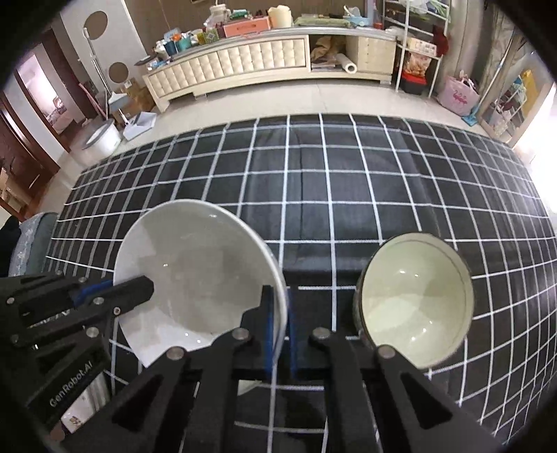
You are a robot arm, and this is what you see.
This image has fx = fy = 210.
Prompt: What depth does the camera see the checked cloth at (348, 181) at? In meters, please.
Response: 0.239 m

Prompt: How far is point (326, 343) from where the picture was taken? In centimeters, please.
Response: 6.8 cm

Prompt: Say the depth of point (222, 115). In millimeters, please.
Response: 1080 mm

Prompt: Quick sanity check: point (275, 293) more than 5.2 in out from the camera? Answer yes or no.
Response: No

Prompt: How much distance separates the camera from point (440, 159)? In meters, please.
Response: 0.240 m

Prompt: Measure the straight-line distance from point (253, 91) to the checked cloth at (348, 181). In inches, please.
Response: 51.7 in

